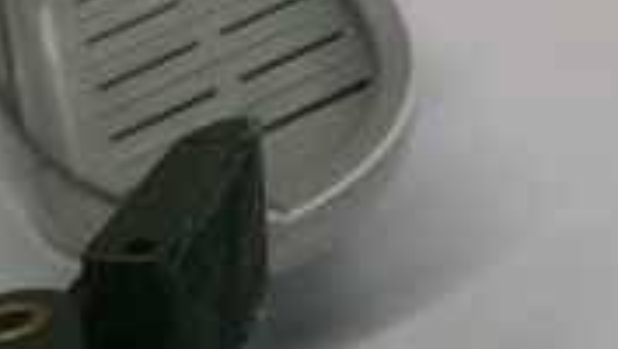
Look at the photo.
Estimate the distance that separates the surface at 368,197 and the grey slotted soap dish at pixel 193,40.
67 mm
Compute the depth of the grey slotted soap dish at pixel 193,40 in camera coordinates.
186 mm
Give me the range from the camera to the surface at 476,218.
192 mm
Estimate the distance from the camera to the surface at 211,214.
82 mm
If you measured straight from the surface at 501,214 to the surface at 71,333 with a ruler, what would you get?
142 mm
Camera-to-surface at 501,214 range?
192 mm
Which is the far one, the surface at 190,273 or the surface at 368,197?
The surface at 368,197
Compare the depth of the surface at 71,333 and the surface at 99,1. Which is farther?
The surface at 99,1
